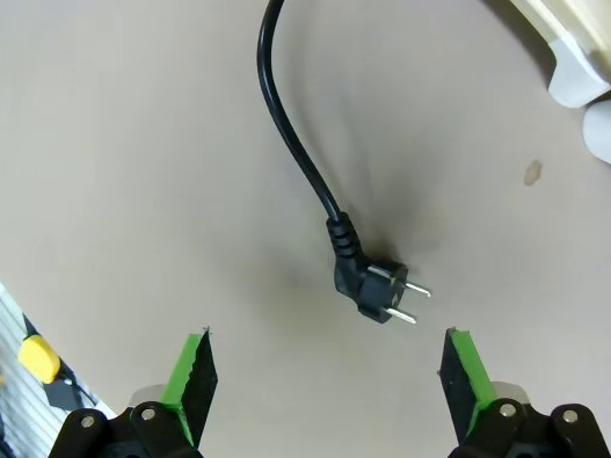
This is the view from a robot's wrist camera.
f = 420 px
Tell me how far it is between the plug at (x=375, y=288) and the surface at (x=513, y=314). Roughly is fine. Around 10 cm.
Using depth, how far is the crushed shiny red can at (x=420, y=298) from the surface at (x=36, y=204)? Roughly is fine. I'd need a view that shows the crushed shiny red can, and this one doesn't.
